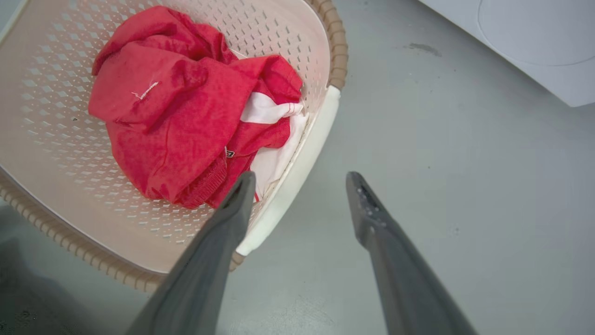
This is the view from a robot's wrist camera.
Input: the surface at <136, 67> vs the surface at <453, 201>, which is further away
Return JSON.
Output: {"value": "surface at <453, 201>"}
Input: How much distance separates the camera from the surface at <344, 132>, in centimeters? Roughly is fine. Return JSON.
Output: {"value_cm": 31}
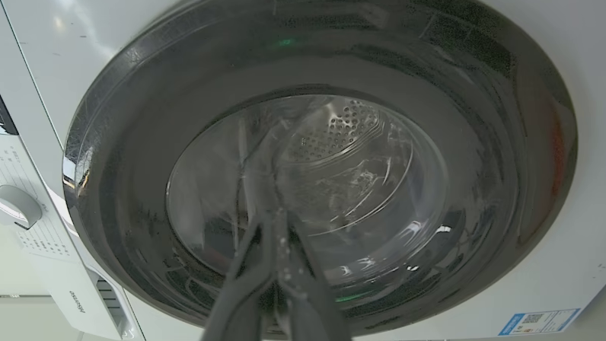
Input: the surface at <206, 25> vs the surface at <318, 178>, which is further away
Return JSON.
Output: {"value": "surface at <318, 178>"}
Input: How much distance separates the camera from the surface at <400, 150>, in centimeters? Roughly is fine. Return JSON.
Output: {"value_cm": 41}
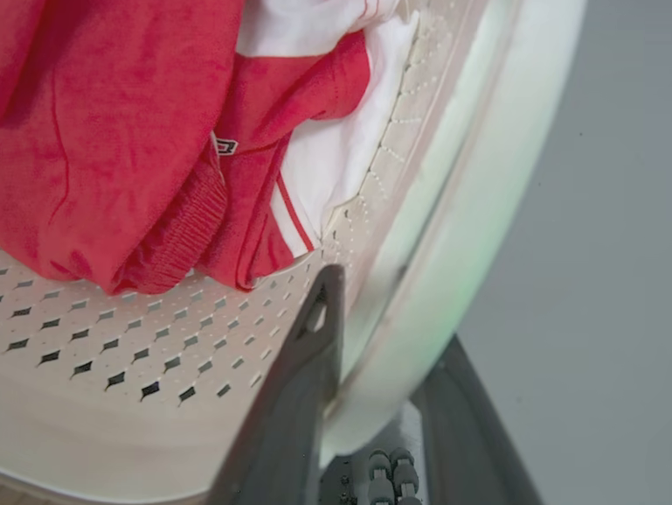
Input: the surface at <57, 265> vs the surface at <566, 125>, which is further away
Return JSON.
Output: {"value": "surface at <566, 125>"}
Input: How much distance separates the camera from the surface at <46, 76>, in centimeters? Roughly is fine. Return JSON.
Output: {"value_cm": 19}
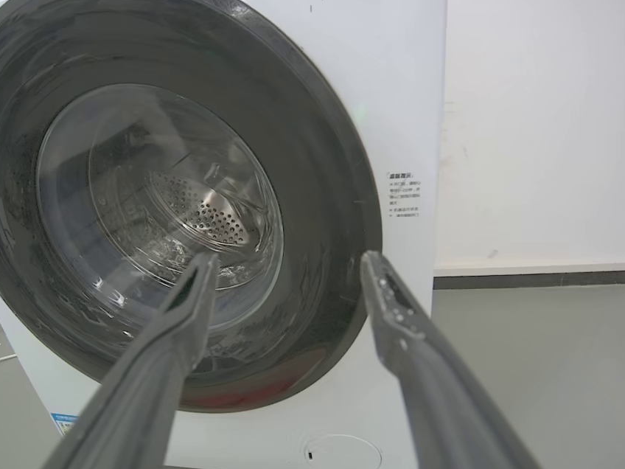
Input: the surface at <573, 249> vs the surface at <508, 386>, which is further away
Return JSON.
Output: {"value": "surface at <573, 249>"}
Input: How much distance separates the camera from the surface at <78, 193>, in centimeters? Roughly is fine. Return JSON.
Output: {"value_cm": 42}
